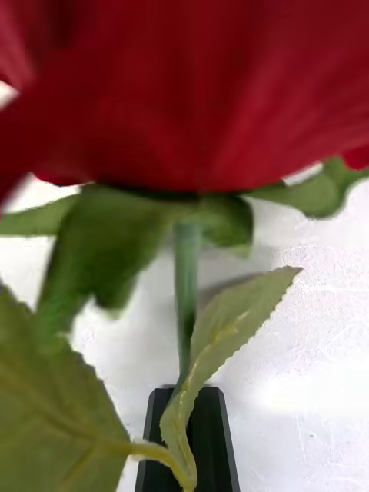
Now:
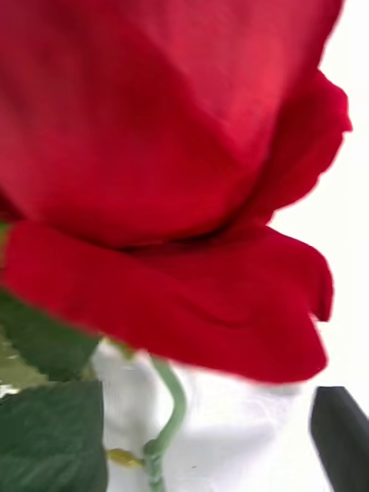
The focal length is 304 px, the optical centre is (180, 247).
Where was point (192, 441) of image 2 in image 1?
out of view
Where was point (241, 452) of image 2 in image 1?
out of view
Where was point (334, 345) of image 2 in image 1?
out of view
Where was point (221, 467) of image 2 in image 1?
out of view
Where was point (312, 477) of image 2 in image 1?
out of view
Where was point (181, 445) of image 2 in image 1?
out of view
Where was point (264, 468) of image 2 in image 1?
out of view
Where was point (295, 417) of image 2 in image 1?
out of view
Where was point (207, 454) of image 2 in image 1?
out of view
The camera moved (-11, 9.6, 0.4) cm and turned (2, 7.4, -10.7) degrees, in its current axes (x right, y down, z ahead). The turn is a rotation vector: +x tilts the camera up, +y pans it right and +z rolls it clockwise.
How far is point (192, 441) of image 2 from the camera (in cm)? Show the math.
In image 1: out of view, so can't triangulate
Depth by eye: about 11.1 cm
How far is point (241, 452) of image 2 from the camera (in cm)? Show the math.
In image 1: out of view, so can't triangulate
Depth by eye: about 11.2 cm
